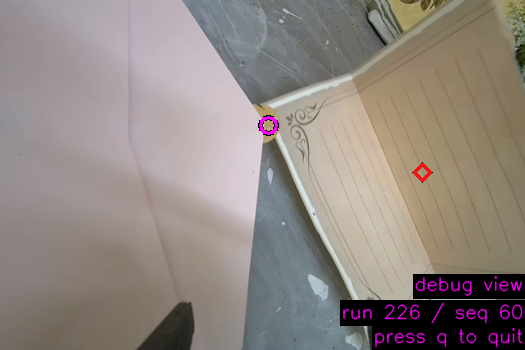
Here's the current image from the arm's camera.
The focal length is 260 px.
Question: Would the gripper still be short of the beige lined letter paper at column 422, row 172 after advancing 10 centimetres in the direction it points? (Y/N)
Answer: Y

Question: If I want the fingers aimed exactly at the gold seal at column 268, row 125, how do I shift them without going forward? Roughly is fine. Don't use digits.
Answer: left by zero centimetres; up by four centimetres

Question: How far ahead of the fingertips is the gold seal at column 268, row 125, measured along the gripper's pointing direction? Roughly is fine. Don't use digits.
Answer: nine centimetres

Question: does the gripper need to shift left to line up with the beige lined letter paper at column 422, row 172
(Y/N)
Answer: N

